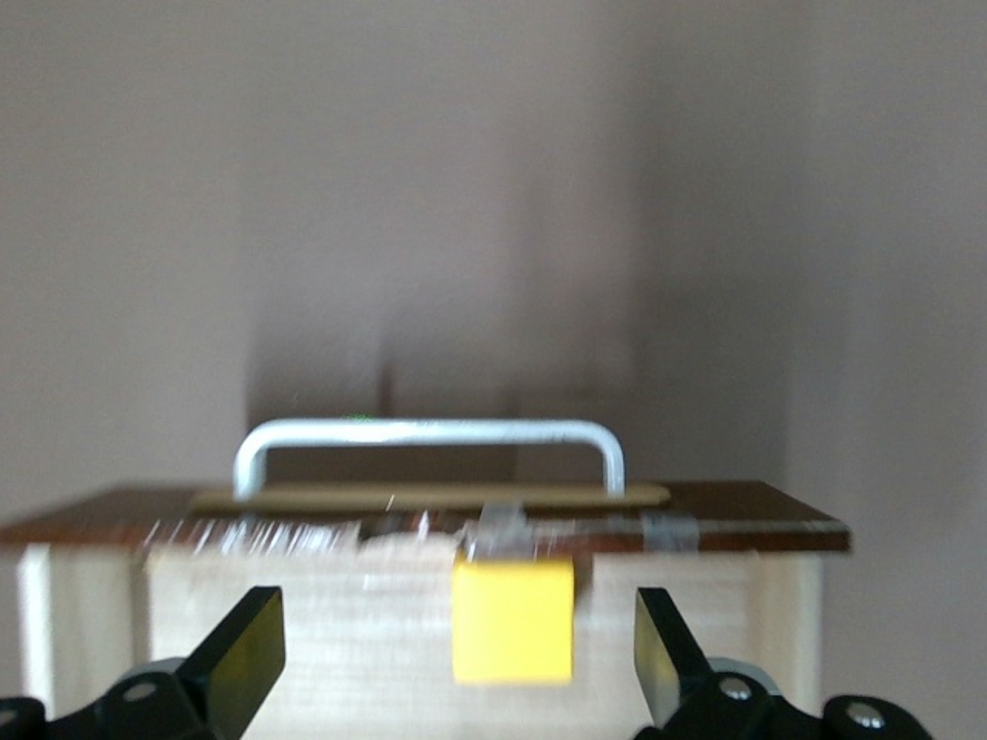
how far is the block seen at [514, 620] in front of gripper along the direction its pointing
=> 4.2 inches.
